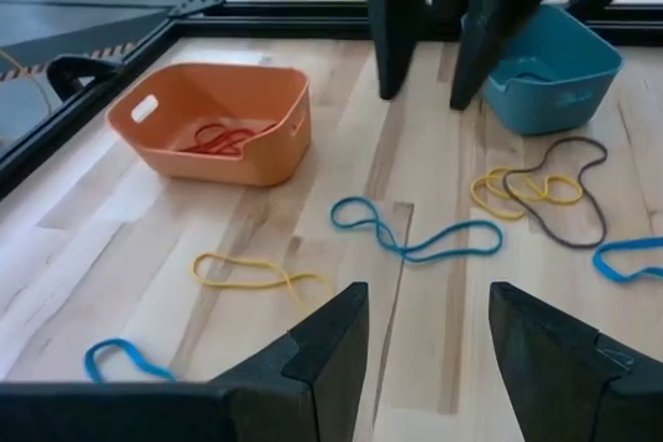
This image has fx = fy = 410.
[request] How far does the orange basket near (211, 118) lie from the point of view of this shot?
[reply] Approximately 400 mm.
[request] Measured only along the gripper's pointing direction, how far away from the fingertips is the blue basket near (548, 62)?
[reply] Roughly 370 mm ahead of the tips.
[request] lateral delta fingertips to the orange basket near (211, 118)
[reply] 193 mm left, roughly.
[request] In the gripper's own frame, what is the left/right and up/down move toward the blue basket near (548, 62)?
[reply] The gripper should go 155 mm right and 75 mm up.
